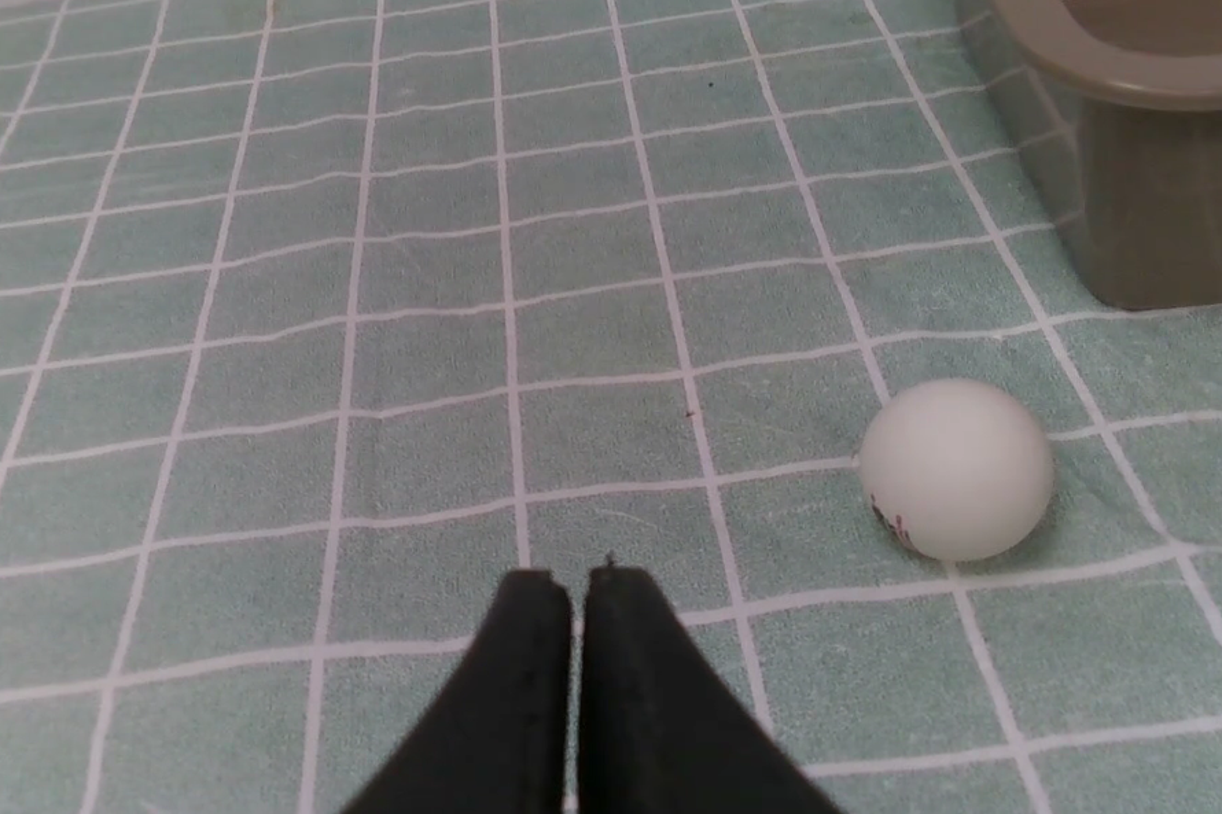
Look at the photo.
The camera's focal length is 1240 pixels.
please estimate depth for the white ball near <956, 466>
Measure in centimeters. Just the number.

25.8

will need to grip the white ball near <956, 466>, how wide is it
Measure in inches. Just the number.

1.5

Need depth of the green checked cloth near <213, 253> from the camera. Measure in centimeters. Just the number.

40.0

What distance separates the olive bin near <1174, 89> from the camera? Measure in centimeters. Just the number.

25.0

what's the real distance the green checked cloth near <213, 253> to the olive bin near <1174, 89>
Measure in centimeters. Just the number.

27.8

